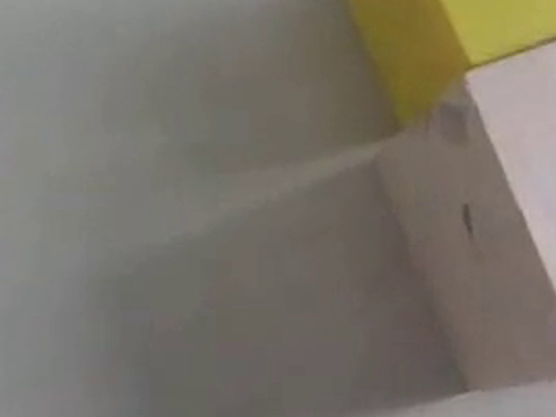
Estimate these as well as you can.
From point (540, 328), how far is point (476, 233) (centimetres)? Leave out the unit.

3.4

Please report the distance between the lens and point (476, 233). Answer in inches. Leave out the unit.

11.1

